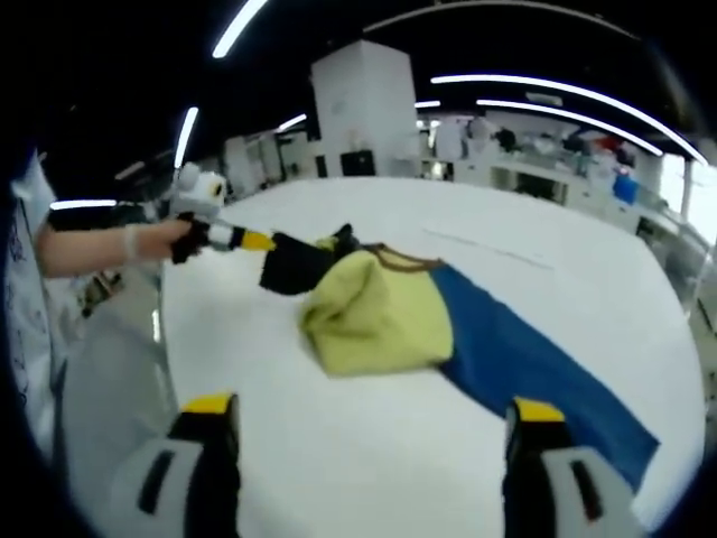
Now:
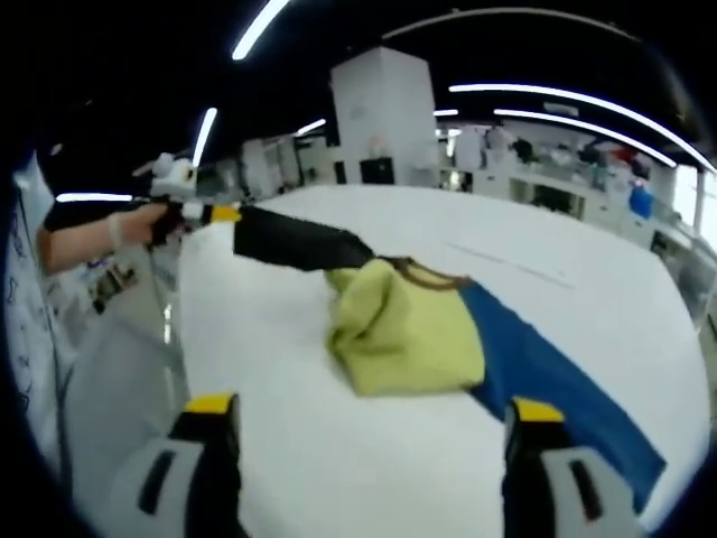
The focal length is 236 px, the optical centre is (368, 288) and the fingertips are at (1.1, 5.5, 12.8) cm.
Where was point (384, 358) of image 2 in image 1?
[356, 339]
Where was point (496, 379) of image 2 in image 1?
[466, 356]
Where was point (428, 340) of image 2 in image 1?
[400, 321]
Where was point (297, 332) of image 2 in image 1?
[271, 315]
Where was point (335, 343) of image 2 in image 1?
[308, 323]
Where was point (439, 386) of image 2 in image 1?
[407, 363]
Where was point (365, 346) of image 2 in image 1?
[338, 328]
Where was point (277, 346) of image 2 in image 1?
[253, 331]
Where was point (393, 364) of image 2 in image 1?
[366, 346]
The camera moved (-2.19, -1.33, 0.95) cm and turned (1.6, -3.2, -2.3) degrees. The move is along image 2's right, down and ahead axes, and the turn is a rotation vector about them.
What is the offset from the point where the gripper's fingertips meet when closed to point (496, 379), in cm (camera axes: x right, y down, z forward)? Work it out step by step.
Match in image 1: (466, 356)
Lens distortion: too large to triangulate
Depth by eye ≈ 21.2 cm
Right of the camera ≈ 13.7 cm
Down from the camera ≈ 9.7 cm
Offset = (right, down, depth) − fingertips = (13.7, 9.7, 21.2) − (1.1, 5.5, 12.8) = (12.6, 4.2, 8.4) cm
Would closing now pinch that exact spot? no
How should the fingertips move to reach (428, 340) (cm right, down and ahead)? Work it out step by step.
Match in image 1: (400, 321)
Lens distortion: too large to triangulate
Depth by eye ≈ 27.6 cm
Right of the camera ≈ 7.3 cm
Down from the camera ≈ 6.3 cm
Offset = (right, down, depth) − fingertips = (7.3, 6.3, 27.6) − (1.1, 5.5, 12.8) = (6.2, 0.8, 14.8) cm
Would closing now pinch that exact spot? no
